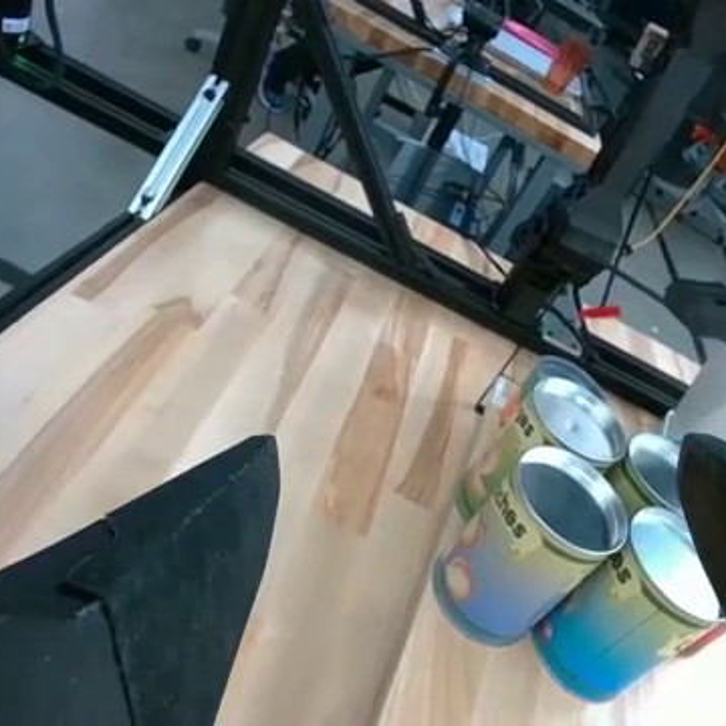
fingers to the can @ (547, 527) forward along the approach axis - 177 mm
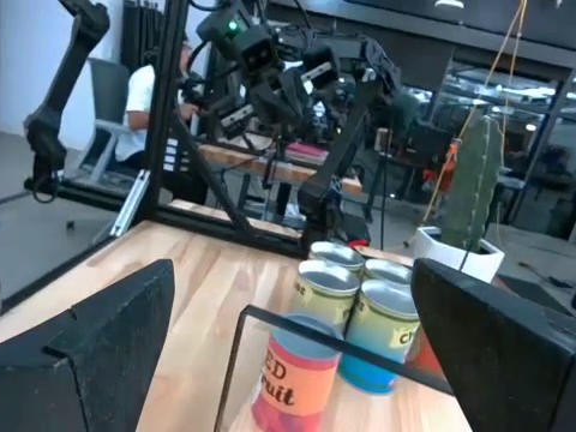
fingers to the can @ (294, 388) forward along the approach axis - 139 mm
